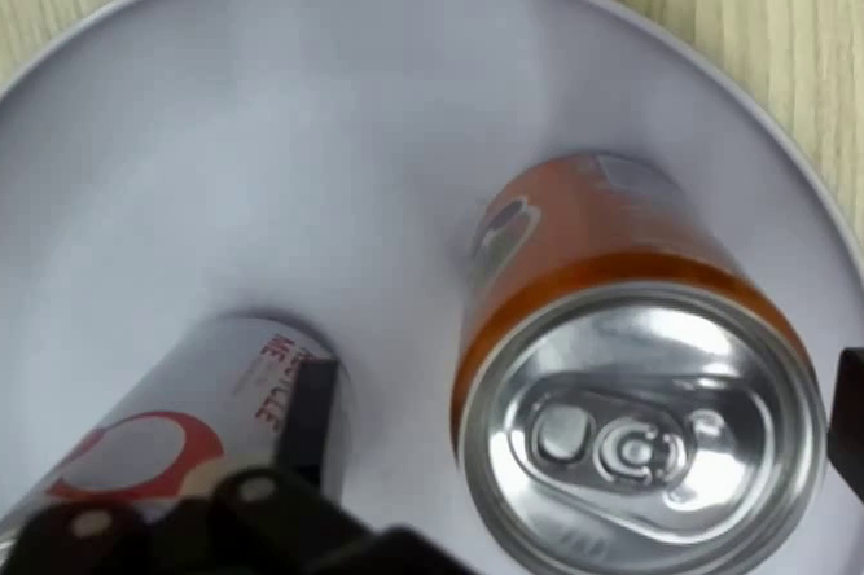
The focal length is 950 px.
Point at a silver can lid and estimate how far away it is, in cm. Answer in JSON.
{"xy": [641, 422], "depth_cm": 14.4}
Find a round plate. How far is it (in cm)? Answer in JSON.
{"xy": [250, 150], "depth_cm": 23.8}
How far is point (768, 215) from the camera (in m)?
0.23
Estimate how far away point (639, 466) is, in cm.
14.5
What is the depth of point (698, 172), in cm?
22.7
